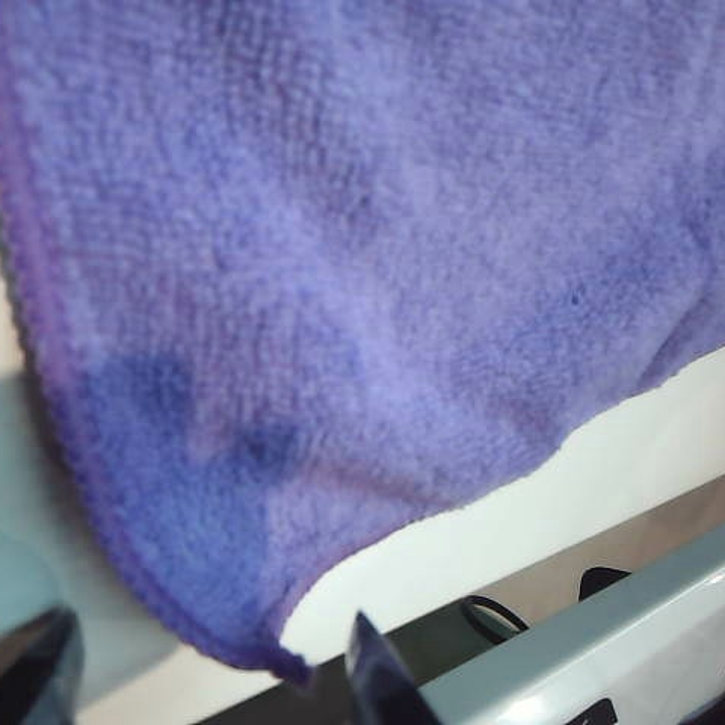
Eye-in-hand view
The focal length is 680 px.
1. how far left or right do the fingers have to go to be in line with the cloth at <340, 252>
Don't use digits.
right by eighteen millimetres
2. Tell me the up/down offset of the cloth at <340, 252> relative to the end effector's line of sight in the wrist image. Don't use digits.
up by forty-one millimetres
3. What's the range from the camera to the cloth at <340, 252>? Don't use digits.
one hundred eleven millimetres
